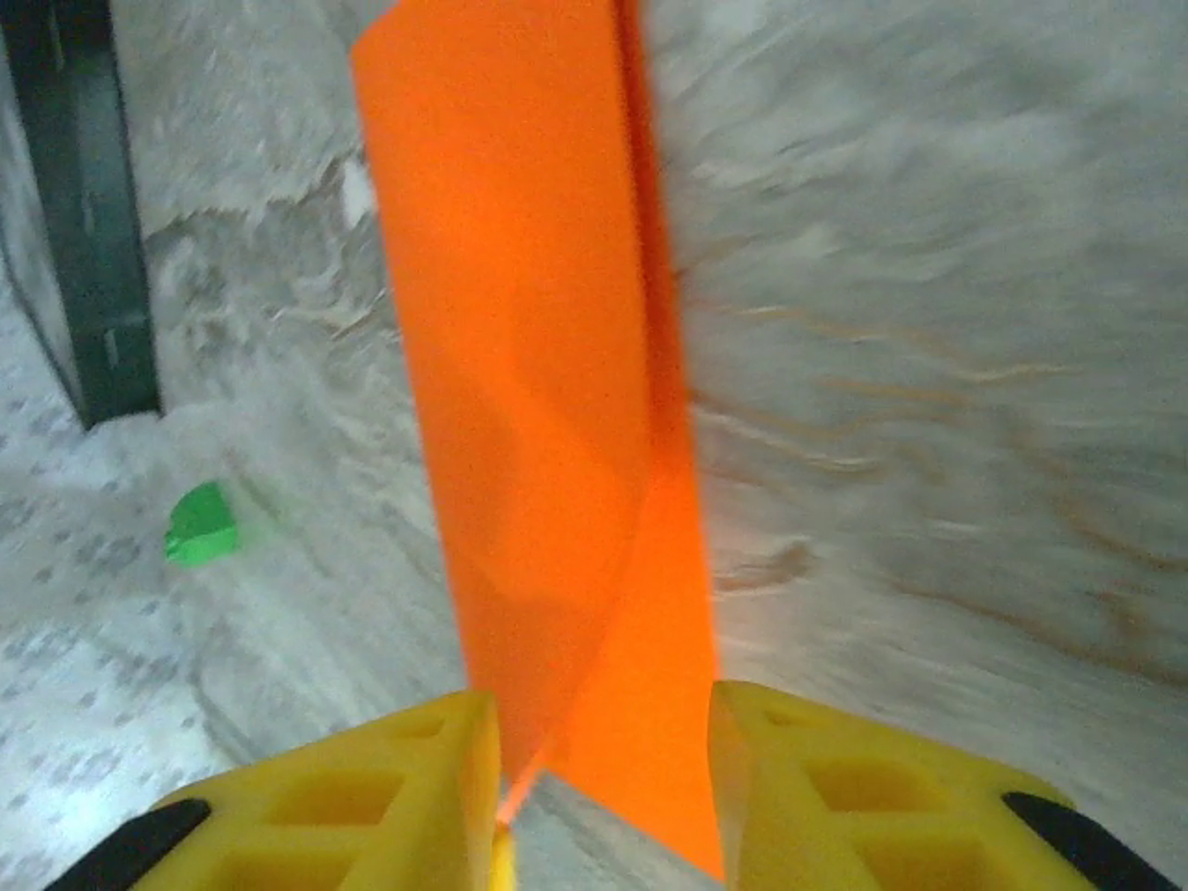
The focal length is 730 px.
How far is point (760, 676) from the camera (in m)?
0.14
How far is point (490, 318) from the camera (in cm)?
16.4
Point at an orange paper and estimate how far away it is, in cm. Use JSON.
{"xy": [505, 106], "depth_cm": 14.1}
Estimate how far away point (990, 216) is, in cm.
8.6
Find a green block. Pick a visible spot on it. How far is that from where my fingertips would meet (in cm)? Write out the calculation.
Where the fingertips would meet: pixel (604, 720), depth ≈ 9.3 cm
Green block: pixel (205, 533), depth ≈ 38.4 cm
Forward = object depth - fingertip depth = 38.4 - 9.3 = 29.1 cm
Right of the fingertips ≈ -21.0 cm
Down from the fingertips ≈ 1.1 cm
Distance = √(forward² + right² + down²) = √(29.1² + (-21.0)² + 1.1²) = 35.9 cm
